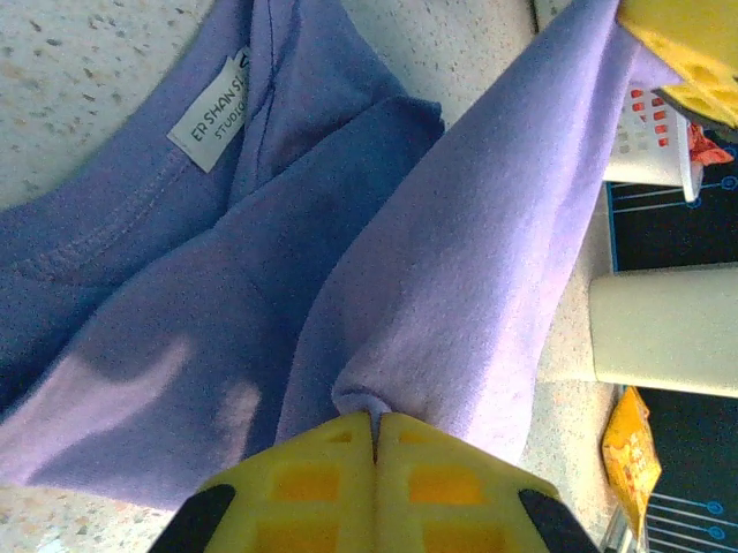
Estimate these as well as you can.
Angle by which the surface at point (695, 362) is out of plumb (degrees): 6 deg
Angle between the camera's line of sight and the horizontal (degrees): 40 deg
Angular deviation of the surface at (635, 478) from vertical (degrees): 75 deg
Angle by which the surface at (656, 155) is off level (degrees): 69 deg
